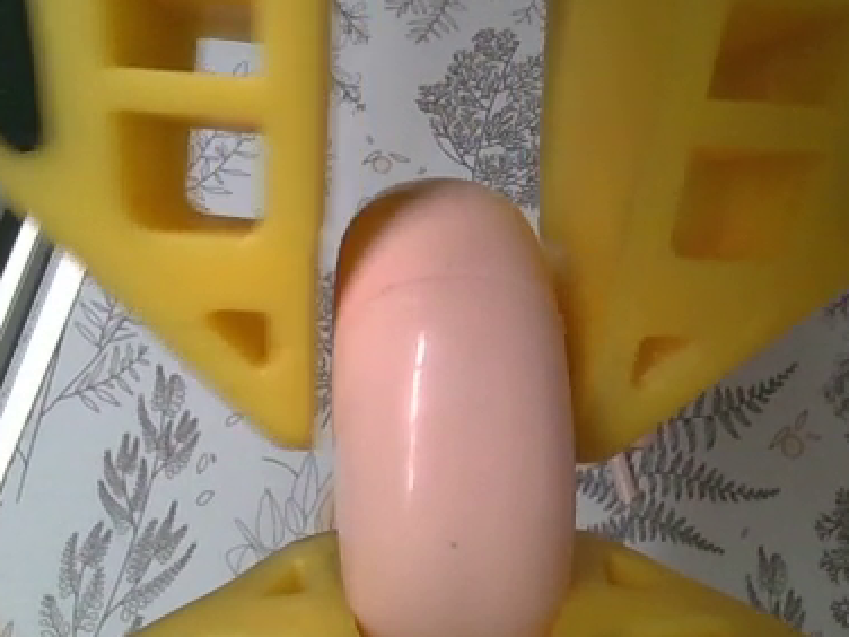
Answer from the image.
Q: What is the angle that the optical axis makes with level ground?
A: 78°
